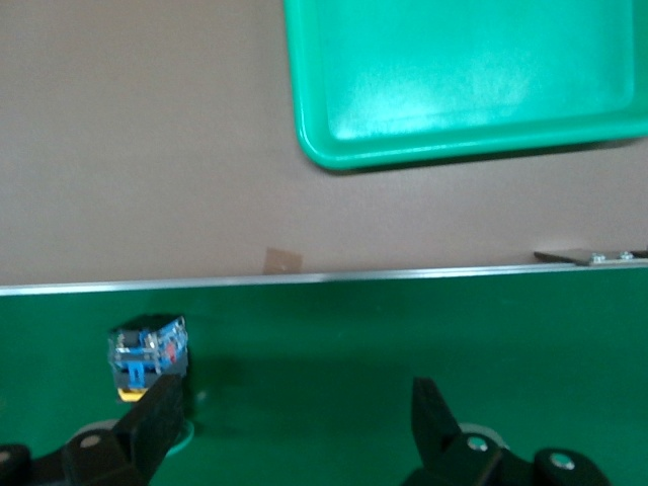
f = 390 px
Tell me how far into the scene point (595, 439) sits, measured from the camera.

220 millimetres

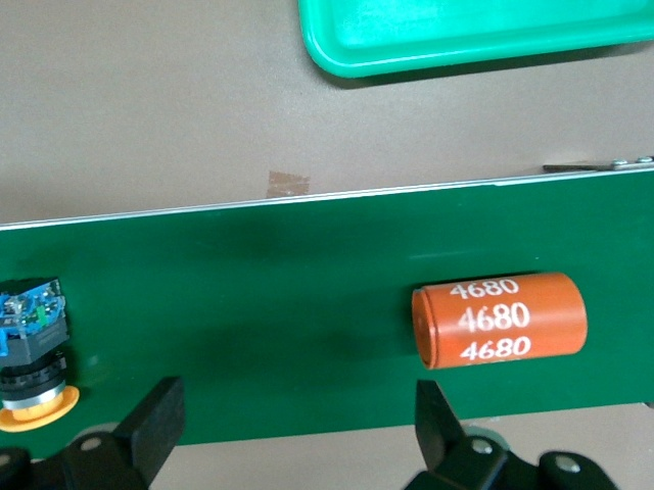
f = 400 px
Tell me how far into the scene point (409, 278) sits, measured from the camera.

229 millimetres

